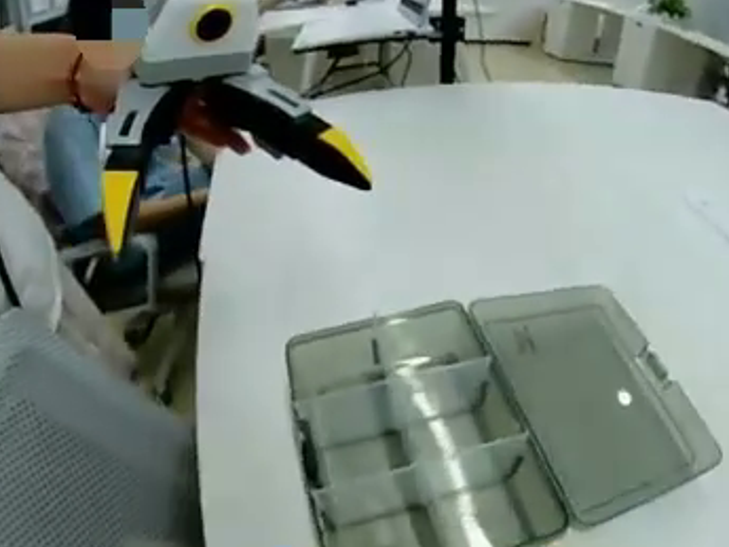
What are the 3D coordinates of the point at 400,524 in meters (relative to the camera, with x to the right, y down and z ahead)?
(0.016, 0.138, 0.218)

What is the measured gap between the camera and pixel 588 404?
23.8 cm

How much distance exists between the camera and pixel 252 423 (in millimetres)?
285

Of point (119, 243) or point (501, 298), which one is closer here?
point (119, 243)

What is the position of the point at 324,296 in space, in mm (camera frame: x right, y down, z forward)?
(-33, 19, 372)

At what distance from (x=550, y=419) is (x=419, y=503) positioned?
0.300 ft

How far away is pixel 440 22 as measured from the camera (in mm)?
910

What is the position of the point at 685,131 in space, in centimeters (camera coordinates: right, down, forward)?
(58.2, -31.0, 66.6)

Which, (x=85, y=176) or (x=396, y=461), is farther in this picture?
(x=85, y=176)

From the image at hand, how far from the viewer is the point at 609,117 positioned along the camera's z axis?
688 millimetres

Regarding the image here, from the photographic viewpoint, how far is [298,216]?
1.558 ft

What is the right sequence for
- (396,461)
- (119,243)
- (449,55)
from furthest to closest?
(449,55), (396,461), (119,243)

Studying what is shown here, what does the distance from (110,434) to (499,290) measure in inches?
12.12

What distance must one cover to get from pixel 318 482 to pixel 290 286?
0.21m

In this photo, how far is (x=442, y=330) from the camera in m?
0.29

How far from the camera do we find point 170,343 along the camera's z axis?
131.3 cm

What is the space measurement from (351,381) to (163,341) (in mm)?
1220

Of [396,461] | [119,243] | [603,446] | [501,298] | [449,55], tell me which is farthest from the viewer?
[449,55]

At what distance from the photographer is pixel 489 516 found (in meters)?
0.21

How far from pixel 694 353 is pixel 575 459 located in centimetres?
17.1

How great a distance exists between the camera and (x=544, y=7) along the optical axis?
4143 mm

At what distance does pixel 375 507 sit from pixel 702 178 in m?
0.64

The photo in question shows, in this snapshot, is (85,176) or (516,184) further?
(85,176)
